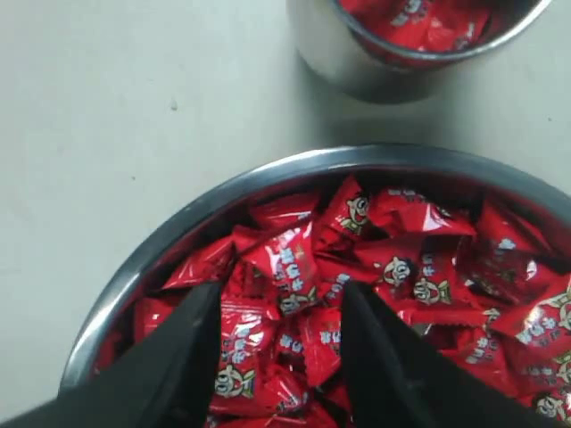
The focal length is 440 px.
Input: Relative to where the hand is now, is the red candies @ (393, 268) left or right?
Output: The answer is right.
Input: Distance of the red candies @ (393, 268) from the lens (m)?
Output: 0.167 metres or so.
